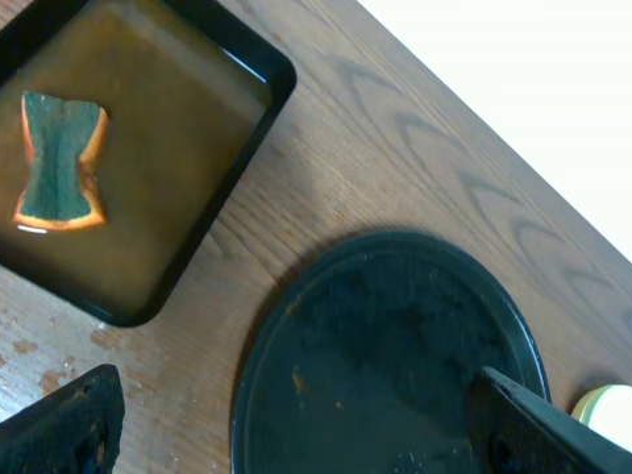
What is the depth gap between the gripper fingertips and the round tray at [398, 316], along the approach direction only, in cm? Around 27.2 centimeters.
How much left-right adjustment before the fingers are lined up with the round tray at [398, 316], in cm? 10.1 centimeters to the right.
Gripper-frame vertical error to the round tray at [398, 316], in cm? 18.2 centimeters down.
